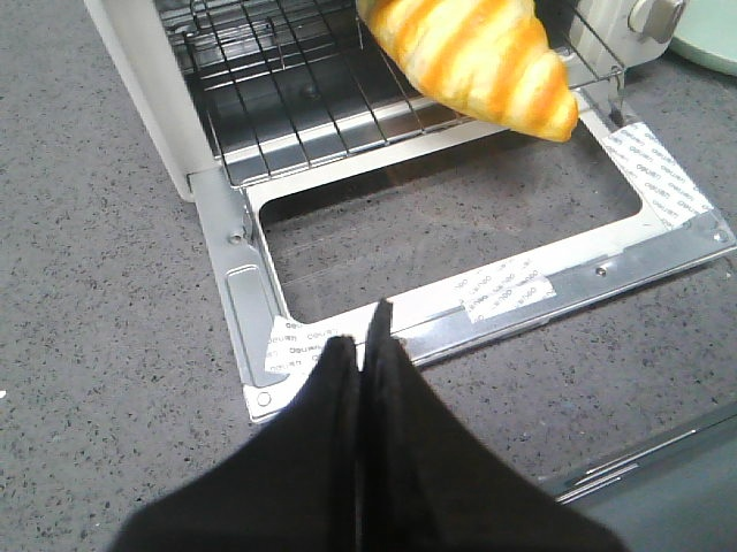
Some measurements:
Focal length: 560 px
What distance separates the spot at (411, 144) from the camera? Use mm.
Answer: 363
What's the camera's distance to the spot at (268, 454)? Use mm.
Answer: 72
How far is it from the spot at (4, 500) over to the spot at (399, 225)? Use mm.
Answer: 265
